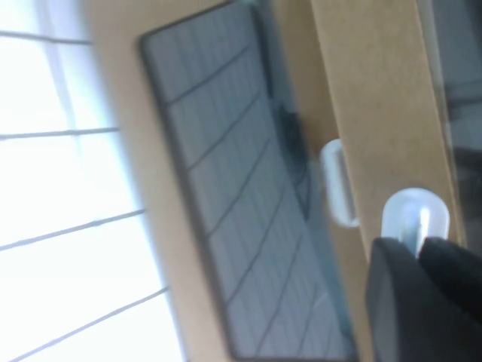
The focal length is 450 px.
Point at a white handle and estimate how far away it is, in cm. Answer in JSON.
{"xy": [339, 188], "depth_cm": 20.4}
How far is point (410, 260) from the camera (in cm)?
10.0
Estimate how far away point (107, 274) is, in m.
0.246
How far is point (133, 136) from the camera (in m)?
0.261
